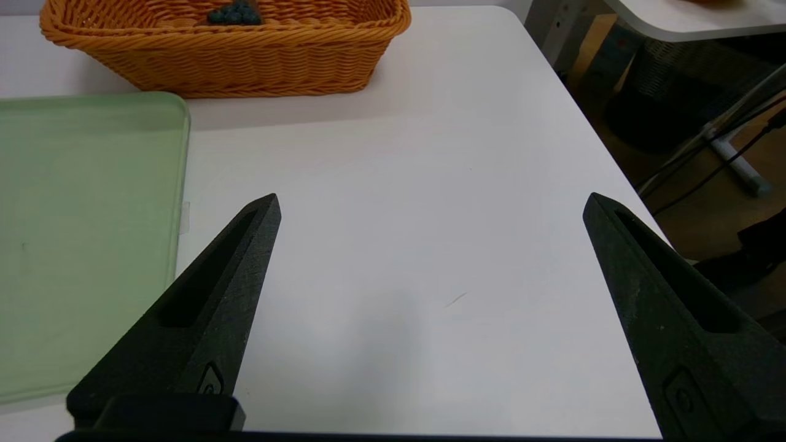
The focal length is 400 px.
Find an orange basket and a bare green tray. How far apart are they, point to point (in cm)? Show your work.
Orange basket: at (309, 54), depth ≈ 34.9 cm
Bare green tray: at (91, 148), depth ≈ 33.9 cm
Offset across the image ≈ 20.4 cm
Depth offset = 34.9 − 33.9 = 1.0 cm
Distance = √(offset across the image² + depth offset²) = √(20.4² + 1.0²) = 20.4 cm
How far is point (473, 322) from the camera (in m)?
0.286
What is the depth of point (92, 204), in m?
0.309
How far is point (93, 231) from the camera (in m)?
0.296
